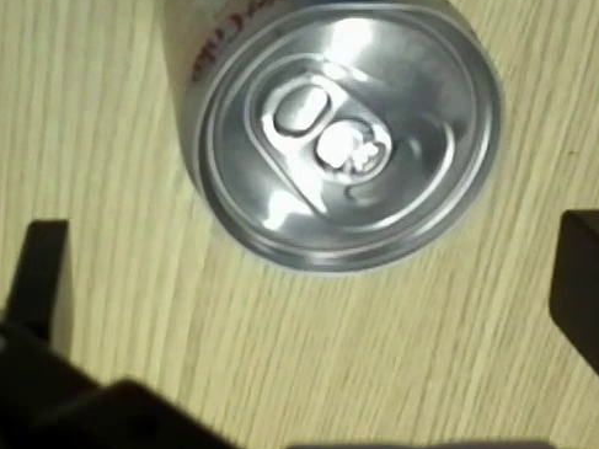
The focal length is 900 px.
range to the silver Diet Coke can at (x=335, y=110): 153 mm
the spot at pixel (x=101, y=143) or the spot at pixel (x=384, y=210) farther away: The spot at pixel (x=101, y=143)
the spot at pixel (x=43, y=277) distance to camera: 131 mm
sensor-to-spot at pixel (x=153, y=234) distance: 282 mm
d(the silver Diet Coke can at (x=335, y=110), the spot at pixel (x=101, y=143)): 127 mm
